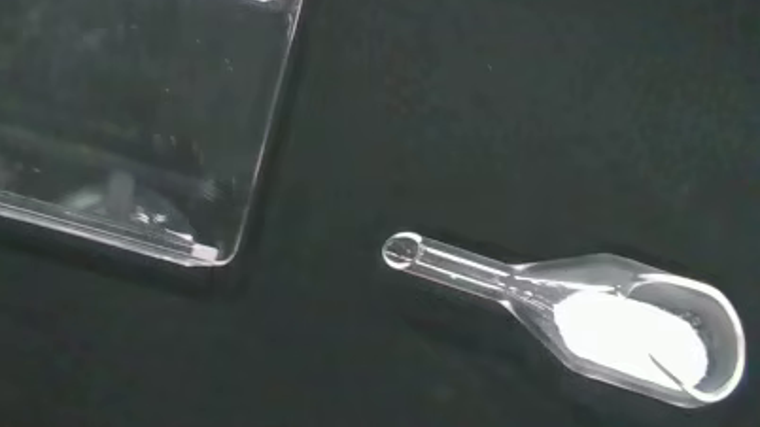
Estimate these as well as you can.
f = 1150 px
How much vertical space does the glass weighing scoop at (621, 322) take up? ~2.3 cm
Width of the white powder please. ~2.0 cm
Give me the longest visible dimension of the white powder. ~4.8 cm
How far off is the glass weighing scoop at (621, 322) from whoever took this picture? ~33.5 cm
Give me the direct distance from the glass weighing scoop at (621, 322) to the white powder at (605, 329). ~0.5 cm
